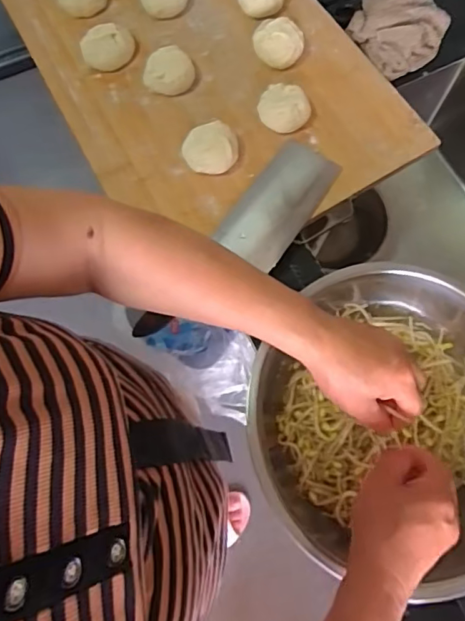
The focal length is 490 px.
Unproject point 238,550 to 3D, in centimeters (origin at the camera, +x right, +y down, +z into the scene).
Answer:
(2.0, 49.6, 119.9)

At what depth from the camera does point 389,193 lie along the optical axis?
2.662 ft

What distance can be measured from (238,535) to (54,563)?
980 mm

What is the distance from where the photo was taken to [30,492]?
26.5 cm

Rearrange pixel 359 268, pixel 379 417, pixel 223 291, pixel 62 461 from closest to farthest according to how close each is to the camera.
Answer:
1. pixel 62 461
2. pixel 223 291
3. pixel 379 417
4. pixel 359 268

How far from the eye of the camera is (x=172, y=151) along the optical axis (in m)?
0.59

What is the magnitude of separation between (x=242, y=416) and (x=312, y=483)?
151 millimetres

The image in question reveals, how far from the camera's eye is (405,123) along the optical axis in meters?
0.58

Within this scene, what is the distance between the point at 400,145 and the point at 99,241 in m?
0.41

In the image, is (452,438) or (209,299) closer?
(209,299)

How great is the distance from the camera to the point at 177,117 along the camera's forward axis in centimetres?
60.5

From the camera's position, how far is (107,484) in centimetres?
30.4

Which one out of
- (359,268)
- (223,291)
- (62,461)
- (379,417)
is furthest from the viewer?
(359,268)

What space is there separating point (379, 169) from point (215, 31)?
0.985ft

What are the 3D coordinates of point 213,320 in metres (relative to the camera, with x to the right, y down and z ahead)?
(-0.013, 0.003, 0.379)

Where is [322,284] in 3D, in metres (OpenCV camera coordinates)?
(0.090, -0.029, 0.488)

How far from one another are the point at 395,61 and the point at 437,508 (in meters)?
0.53

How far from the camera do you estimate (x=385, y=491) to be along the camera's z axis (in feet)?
1.28

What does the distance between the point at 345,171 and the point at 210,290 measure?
1.002 feet

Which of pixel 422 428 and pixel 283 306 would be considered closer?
pixel 283 306

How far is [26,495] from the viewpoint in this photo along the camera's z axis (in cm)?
26.3

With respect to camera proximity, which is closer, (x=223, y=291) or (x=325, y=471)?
(x=223, y=291)

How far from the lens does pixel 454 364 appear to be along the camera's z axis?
1.730 ft
